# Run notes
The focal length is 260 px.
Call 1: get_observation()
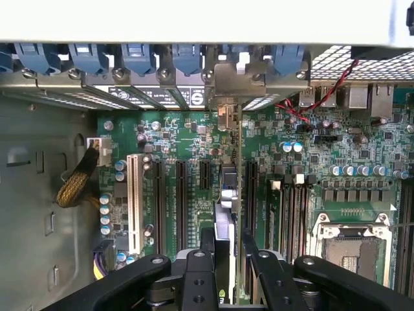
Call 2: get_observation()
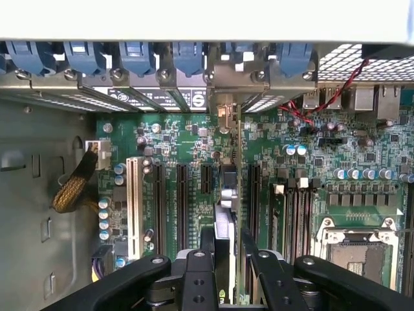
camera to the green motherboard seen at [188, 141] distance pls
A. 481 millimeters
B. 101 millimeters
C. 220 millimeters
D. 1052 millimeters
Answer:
C. 220 millimeters
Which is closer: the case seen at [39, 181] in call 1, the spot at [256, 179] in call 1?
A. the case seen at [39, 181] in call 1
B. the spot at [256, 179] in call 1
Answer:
A. the case seen at [39, 181] in call 1
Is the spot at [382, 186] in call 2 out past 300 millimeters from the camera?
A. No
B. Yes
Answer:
A. No
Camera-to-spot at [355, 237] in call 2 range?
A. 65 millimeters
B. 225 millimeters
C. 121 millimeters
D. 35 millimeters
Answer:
B. 225 millimeters
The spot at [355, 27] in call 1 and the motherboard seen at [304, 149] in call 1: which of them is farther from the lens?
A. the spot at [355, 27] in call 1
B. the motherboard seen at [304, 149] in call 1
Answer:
B. the motherboard seen at [304, 149] in call 1
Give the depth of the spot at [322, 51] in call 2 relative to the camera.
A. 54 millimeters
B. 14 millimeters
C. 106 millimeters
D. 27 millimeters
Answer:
C. 106 millimeters
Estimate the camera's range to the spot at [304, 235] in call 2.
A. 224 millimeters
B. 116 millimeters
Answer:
A. 224 millimeters
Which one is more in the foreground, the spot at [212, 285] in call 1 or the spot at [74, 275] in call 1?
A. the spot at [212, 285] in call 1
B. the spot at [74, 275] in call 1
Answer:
A. the spot at [212, 285] in call 1
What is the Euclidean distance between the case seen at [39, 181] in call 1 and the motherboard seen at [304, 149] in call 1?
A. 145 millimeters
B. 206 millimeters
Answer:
B. 206 millimeters
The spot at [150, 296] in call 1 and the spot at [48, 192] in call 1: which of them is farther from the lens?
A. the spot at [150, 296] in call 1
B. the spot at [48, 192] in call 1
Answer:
B. the spot at [48, 192] in call 1
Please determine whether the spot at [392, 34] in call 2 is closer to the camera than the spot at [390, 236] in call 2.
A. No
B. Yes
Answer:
B. Yes
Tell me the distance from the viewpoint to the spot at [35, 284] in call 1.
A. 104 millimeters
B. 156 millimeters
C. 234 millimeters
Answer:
B. 156 millimeters
